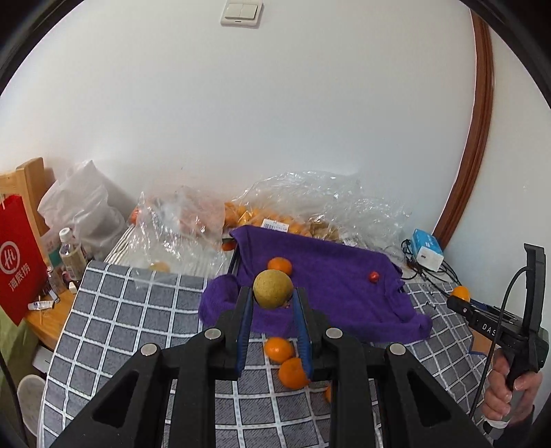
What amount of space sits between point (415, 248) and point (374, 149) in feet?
1.058

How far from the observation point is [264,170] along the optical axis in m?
0.497

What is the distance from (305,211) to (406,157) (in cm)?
35.4

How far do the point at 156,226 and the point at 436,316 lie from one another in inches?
22.87

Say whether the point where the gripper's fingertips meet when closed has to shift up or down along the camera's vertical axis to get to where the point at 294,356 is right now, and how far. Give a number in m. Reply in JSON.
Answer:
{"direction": "down", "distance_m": 0.114}

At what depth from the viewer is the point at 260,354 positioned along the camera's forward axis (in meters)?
0.239

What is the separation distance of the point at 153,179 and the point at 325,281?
485 millimetres

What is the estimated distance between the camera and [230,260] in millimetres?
354

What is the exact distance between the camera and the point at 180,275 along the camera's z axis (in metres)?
0.308

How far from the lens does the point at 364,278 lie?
0.405m

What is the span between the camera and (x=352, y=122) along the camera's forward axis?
0.441 m

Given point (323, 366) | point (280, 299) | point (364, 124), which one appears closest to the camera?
point (323, 366)

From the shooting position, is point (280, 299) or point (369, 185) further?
point (369, 185)

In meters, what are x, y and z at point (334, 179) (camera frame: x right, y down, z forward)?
(0.156, -0.150, 0.500)

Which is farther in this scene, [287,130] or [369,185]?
[369,185]

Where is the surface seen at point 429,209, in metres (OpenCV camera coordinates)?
(0.551, -0.104, 0.586)

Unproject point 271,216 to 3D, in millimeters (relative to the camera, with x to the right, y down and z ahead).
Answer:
(-3, -50, 466)

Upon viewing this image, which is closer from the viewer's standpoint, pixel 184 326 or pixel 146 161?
pixel 184 326

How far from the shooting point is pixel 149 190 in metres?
0.492

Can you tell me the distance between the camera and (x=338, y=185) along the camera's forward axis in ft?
1.653

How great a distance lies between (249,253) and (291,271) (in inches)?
3.34

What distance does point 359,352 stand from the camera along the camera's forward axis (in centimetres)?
6.1

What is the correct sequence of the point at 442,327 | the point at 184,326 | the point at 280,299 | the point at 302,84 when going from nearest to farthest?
the point at 280,299 < the point at 184,326 < the point at 442,327 < the point at 302,84

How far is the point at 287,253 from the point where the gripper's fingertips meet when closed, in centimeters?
29.2

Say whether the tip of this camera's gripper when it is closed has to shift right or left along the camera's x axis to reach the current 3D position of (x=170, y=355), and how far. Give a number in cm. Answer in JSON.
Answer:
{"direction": "left", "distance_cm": 3.8}

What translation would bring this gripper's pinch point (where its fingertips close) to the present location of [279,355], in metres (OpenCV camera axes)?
(0.008, 0.102, 0.094)

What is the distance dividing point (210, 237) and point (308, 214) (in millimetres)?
243
